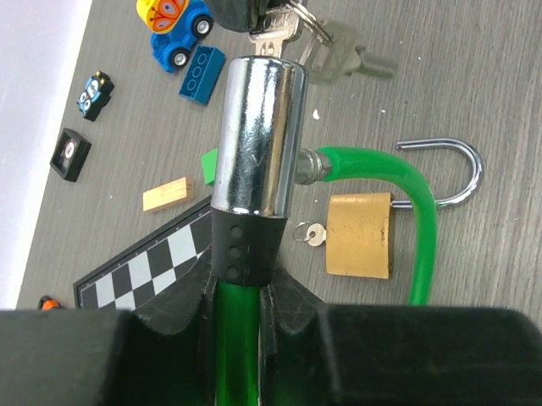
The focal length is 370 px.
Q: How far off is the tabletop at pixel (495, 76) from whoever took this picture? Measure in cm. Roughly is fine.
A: 27 cm
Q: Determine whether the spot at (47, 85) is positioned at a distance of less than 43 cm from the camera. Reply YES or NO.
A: NO
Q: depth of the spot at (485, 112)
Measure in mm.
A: 274 mm
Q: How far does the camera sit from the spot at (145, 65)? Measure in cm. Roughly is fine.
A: 52 cm
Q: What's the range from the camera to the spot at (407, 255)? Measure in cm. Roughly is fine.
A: 28 cm
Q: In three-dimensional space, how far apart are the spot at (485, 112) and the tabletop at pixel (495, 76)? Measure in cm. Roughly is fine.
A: 3 cm
